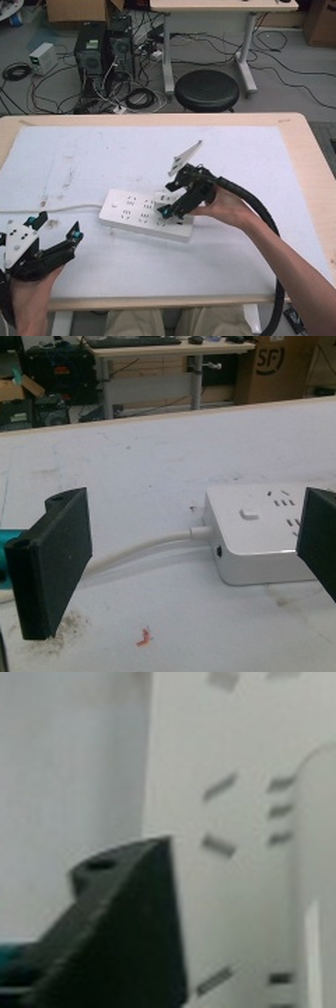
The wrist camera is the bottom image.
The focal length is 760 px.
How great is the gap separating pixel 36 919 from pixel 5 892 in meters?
0.012

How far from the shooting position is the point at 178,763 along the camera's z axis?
0.169m

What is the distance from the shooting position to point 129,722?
0.712 ft

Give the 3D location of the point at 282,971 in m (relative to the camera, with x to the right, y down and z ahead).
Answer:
(0.021, 0.024, 0.140)

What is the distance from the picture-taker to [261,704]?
16.9 cm

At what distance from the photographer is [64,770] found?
0.710 ft

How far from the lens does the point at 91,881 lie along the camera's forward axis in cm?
10.2

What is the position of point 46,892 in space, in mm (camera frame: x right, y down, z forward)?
(-29, 13, 201)

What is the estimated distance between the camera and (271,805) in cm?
15.7

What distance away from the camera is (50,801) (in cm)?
21.3

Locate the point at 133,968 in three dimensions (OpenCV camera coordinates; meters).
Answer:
(-0.004, 0.016, 0.098)

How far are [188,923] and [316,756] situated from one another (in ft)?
0.134

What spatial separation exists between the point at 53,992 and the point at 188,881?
0.077 m

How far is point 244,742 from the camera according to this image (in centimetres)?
16.6

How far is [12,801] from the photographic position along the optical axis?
8.54 inches
